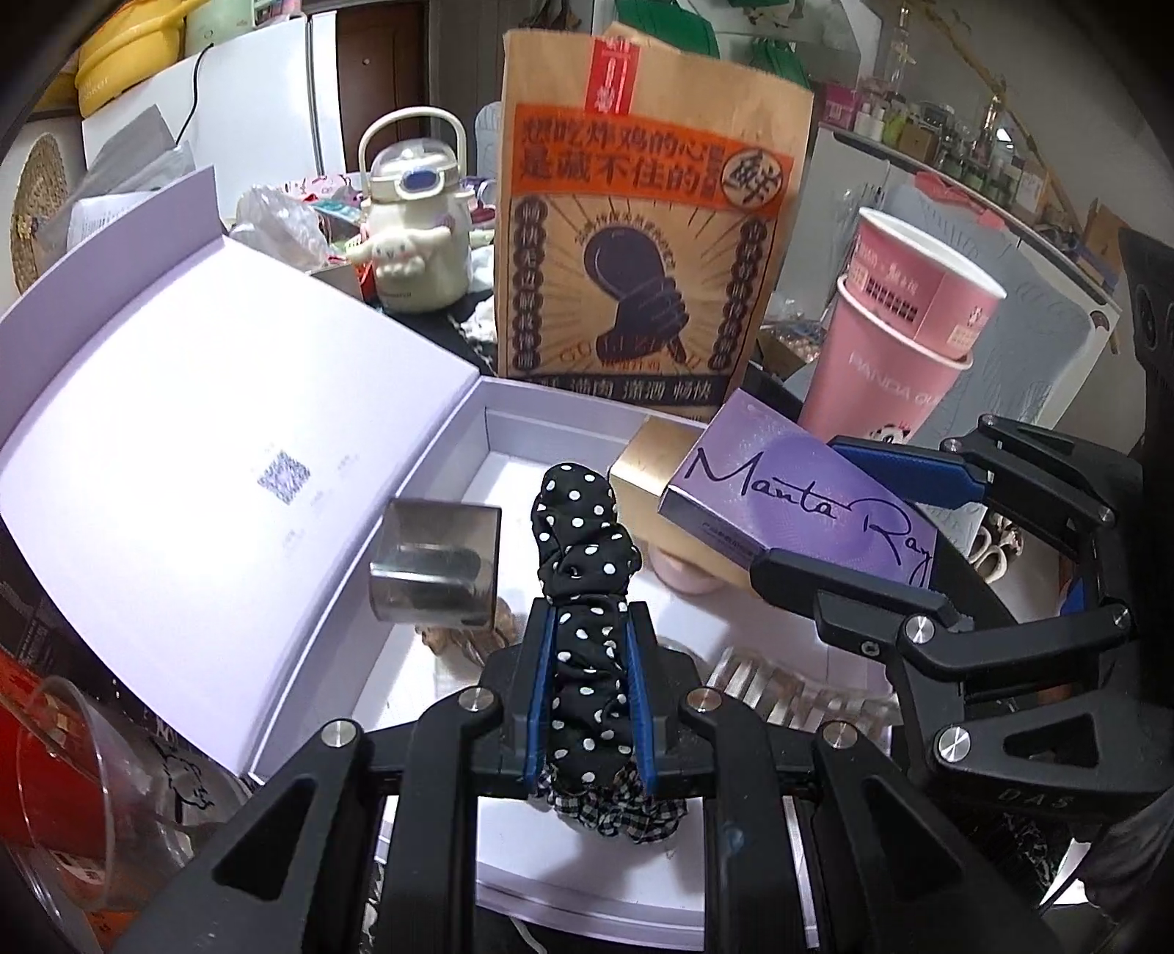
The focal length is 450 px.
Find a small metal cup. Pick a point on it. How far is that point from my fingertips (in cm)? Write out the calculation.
Where the fingertips would meet: at (584, 614), depth ≈ 13.1 cm
Small metal cup: at (440, 566), depth ≈ 14.2 cm
Forward = object depth - fingertip depth = 14.2 - 13.1 = 1.1 cm
Right of the fingertips ≈ -4.7 cm
Down from the fingertips ≈ -1.2 cm
Straight-line distance = √(forward² + right² + down²) = √(1.1² + (-4.7)² + (-1.2)²) = 5.0 cm
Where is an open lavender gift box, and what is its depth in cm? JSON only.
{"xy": [308, 412], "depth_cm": 17.4}
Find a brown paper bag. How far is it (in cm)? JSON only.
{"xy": [645, 243], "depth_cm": 19.7}
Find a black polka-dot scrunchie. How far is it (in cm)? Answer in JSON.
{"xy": [587, 580], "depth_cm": 11.9}
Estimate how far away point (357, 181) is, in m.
0.54
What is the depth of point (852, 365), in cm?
19.3
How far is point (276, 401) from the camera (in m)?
0.17
